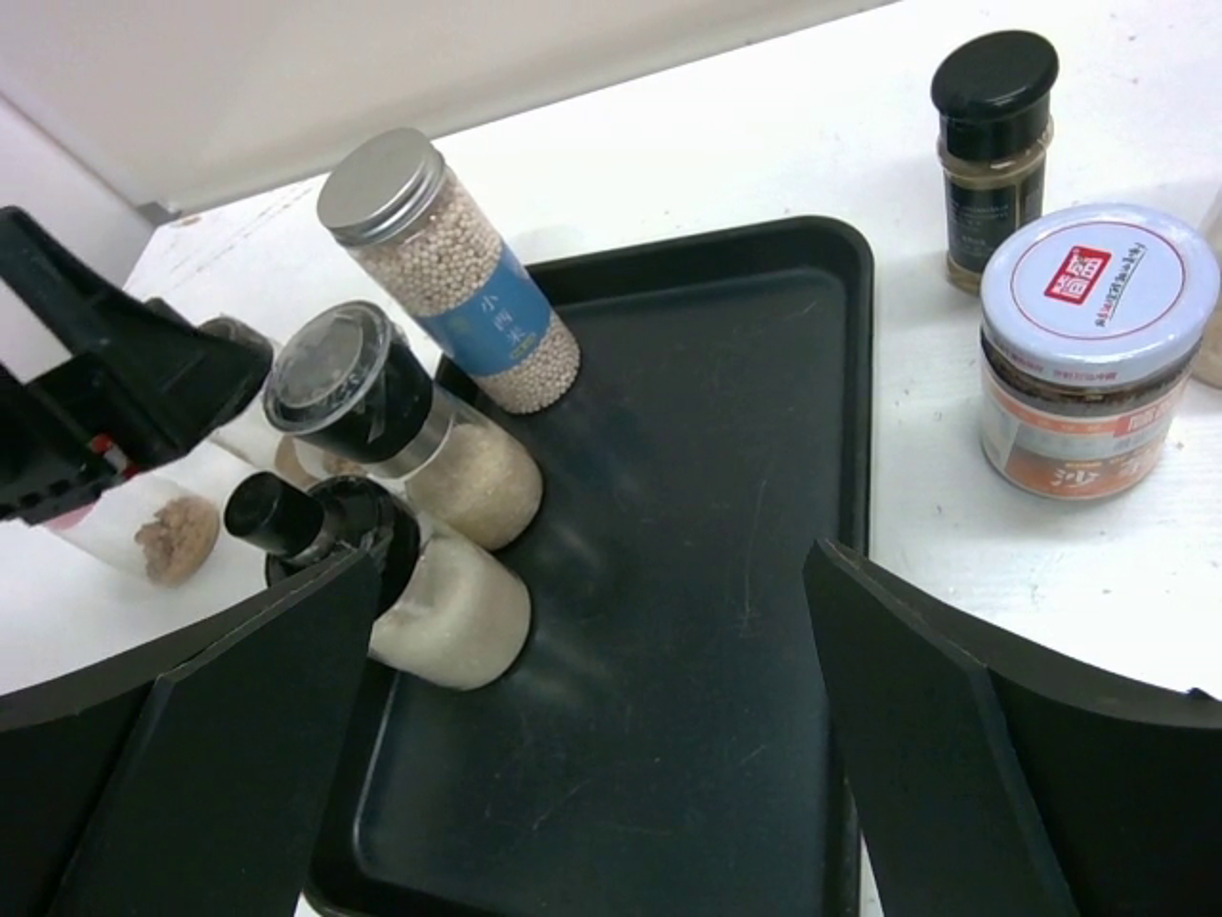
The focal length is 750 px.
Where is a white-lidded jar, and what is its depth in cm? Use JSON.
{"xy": [1100, 291], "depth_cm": 21.9}
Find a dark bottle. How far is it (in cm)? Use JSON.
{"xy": [995, 85], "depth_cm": 26.2}
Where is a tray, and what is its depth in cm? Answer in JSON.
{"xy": [646, 768], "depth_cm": 30.2}
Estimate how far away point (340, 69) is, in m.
0.628
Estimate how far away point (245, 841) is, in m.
0.095
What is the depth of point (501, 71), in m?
0.610
